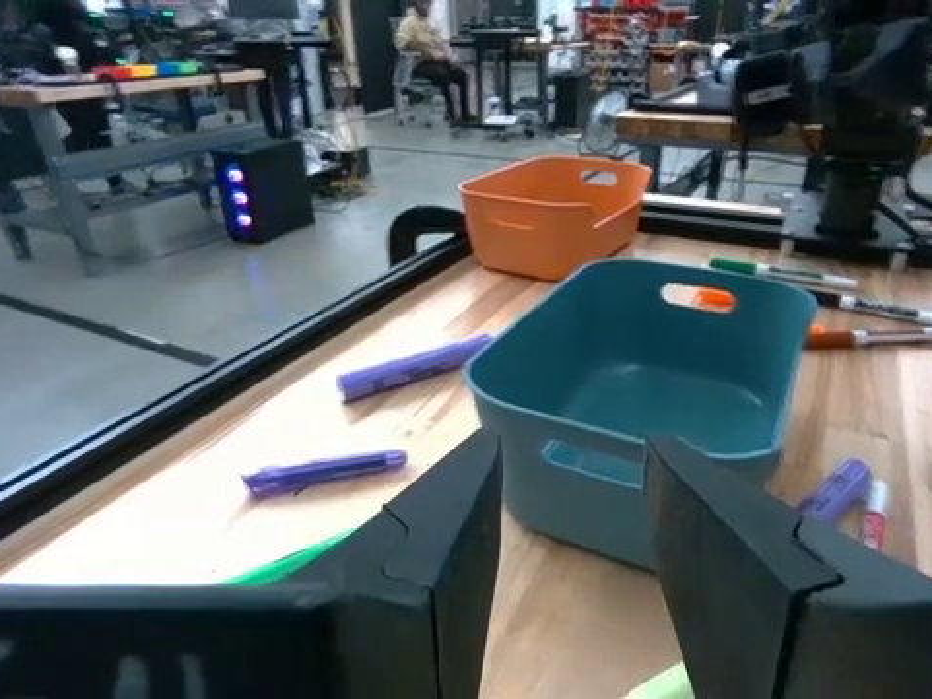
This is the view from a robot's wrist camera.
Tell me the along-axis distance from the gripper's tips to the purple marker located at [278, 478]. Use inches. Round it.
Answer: Roughly 8 inches.
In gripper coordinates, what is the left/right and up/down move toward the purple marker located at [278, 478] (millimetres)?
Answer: Left 145 millimetres, then down 123 millimetres.
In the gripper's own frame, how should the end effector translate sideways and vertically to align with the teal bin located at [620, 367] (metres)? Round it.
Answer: Right 0.05 metres, then down 0.10 metres.
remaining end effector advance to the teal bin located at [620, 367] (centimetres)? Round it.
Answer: Roughly 31 centimetres.
